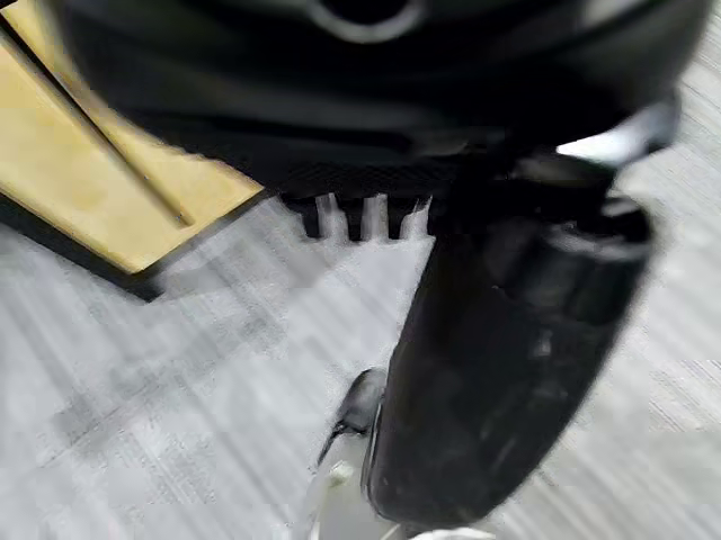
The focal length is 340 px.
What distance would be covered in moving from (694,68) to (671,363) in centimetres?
89.1

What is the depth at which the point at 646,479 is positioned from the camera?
0.577 metres

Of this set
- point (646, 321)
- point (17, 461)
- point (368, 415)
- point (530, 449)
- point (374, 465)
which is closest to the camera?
point (530, 449)

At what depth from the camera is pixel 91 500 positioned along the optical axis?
1.754 feet

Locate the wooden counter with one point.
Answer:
(101, 169)

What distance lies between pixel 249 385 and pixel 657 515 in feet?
2.357

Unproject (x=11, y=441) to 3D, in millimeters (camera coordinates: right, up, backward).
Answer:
(-612, -267, -555)

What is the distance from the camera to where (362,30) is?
0.042 meters

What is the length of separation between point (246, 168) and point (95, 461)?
2.386ft

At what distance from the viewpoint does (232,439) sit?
22.72 inches

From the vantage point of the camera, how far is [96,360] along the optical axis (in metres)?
0.611

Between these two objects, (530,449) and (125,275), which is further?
(125,275)

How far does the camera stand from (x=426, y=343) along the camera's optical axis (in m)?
0.063

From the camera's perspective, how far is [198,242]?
2.286ft

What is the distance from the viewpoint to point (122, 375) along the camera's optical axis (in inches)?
23.81

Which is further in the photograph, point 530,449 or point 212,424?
point 212,424

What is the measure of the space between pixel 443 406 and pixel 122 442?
2.331ft

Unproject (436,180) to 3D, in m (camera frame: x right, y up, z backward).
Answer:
(0.011, 0.020, -0.067)
